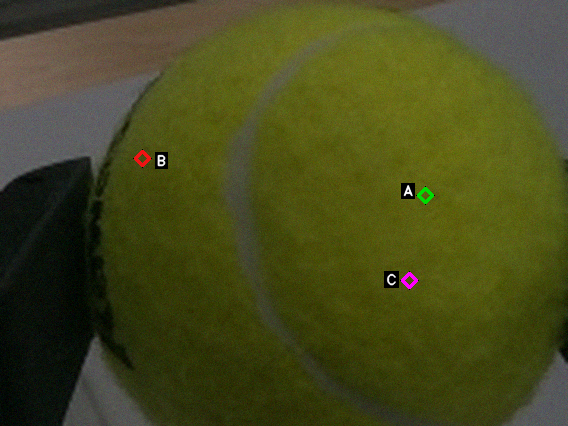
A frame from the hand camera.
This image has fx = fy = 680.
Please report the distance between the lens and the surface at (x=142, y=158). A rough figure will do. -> around 9 cm
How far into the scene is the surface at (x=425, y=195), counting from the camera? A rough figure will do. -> around 8 cm
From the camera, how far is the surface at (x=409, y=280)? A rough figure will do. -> around 8 cm
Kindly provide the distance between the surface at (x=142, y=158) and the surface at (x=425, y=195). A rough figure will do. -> around 4 cm
